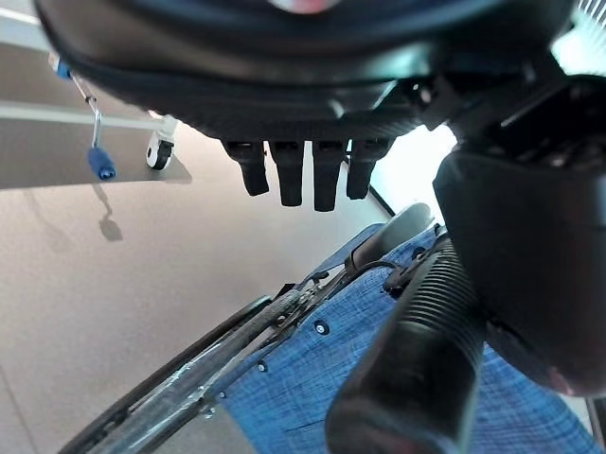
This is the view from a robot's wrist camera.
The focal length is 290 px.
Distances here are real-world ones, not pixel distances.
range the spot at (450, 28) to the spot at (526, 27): 1.3 centimeters
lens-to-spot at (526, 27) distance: 4.6 centimeters
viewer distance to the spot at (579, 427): 16.7 centimeters
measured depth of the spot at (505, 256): 5.6 centimeters
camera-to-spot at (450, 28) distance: 4.6 centimeters
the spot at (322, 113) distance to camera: 6.3 centimeters
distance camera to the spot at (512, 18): 4.5 centimeters
